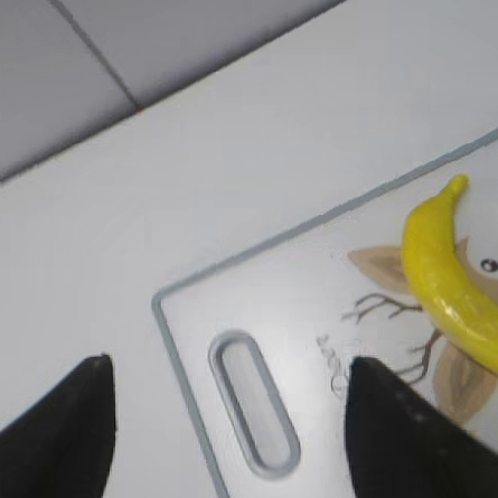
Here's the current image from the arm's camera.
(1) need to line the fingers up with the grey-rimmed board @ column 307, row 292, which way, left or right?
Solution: right
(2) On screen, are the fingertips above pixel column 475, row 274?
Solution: no
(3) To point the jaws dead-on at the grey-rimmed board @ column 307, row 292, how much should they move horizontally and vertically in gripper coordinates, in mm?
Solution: right: 62 mm / down: 101 mm
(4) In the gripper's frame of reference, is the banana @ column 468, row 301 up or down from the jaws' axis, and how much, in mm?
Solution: down: 80 mm
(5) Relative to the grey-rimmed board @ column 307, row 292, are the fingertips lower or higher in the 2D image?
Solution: lower
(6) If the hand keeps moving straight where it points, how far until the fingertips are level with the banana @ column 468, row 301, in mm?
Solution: 217 mm
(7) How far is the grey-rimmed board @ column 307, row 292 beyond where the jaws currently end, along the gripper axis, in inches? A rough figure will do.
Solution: 11 in
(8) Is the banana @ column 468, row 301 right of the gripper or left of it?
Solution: right
